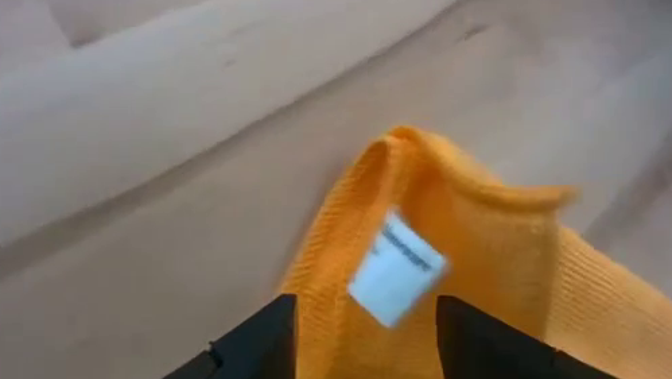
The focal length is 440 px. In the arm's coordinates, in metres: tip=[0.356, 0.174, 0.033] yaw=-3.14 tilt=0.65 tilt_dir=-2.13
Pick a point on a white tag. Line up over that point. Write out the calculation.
White tag: pixel (403, 266)
Spot straight below the gripper: (350, 314)
Offset right in the picture ≈ 0.012 m
Offset up in the picture ≈ 0.013 m
Picture right, in the arm's axes = (cos(yaw), sin(yaw)) = (cos(-3.14), sin(-3.14)) = (-1.000, -0.002)
Picture up, in the arm's axes = (-sin(yaw), cos(yaw)) = (0.002, -1.000)
Move = offset right * picture right + offset up * picture up = 0.012 * (-1.000, -0.002) + 0.013 * (0.002, -1.000) = (-0.012, -0.013) m
Goal = tip + move = (0.356, 0.174) + (-0.012, -0.013) = (0.344, 0.161) m
Length of the move = sqrt((-0.012)^2 + (-0.013)^2) = 0.018 m
Lined up already (within 0.02 m)? 0.018 < 0.02, so yes
